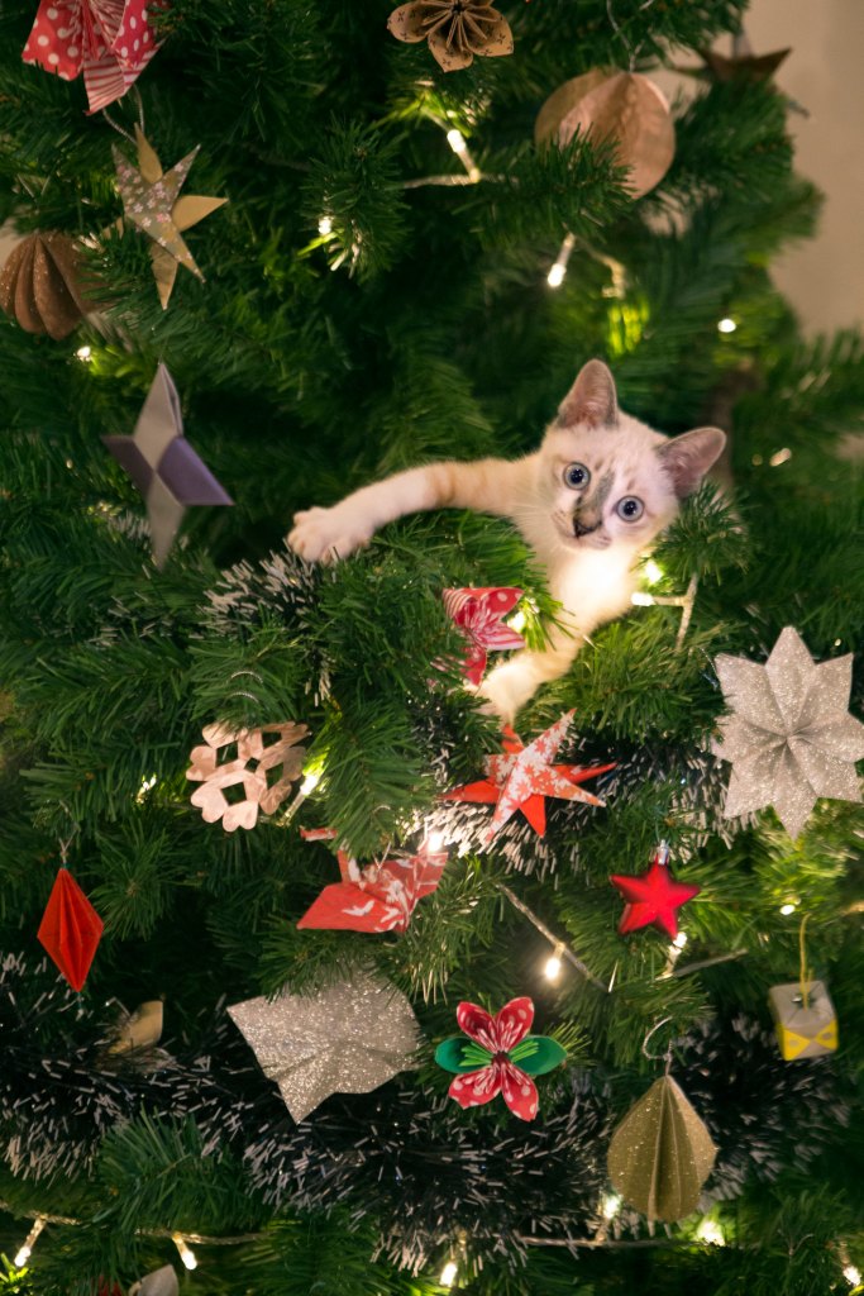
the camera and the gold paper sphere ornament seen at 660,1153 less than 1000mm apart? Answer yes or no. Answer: yes
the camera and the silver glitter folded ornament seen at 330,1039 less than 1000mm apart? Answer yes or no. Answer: yes
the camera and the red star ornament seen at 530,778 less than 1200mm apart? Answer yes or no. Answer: yes
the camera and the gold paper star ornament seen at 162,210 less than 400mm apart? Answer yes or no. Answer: no
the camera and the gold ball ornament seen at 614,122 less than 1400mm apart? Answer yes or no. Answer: yes
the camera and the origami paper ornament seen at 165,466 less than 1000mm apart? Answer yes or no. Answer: yes
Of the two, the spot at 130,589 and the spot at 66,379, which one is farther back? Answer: the spot at 66,379
